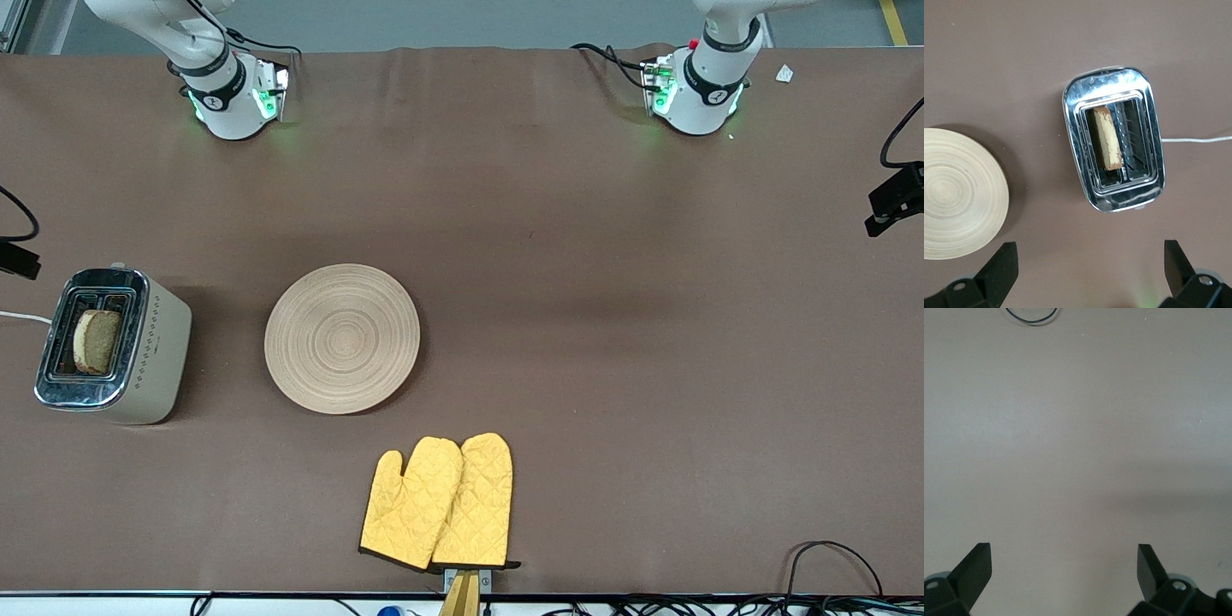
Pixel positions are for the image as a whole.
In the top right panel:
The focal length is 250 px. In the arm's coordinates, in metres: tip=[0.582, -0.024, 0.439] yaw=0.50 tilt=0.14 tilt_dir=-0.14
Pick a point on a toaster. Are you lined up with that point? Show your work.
Toaster: at (1114, 84)
Where the gripper would land: (1082, 159)
Error right in the picture ≈ 0.055 m
Error up in the picture ≈ 0.124 m
Picture right, in the arm's axes = (cos(yaw), sin(yaw)) = (cos(0.50), sin(0.50)) = (0.878, 0.479)
Picture up, in the arm's axes = (-sin(yaw), cos(yaw)) = (-0.479, 0.878)
Move = error right * picture right + error up * picture up = 0.055 * (0.878, 0.479) + 0.124 * (-0.479, 0.878) = (-0.011, 0.135) m
Target = tip + move = (0.582, -0.024) + (-0.011, 0.135) = (0.571, 0.111) m
Distance to move = sqrt((-0.011)^2 + 0.135^2) = 0.135 m
Lined up (within 0.02 m)? 0.135 >= 0.02, so no
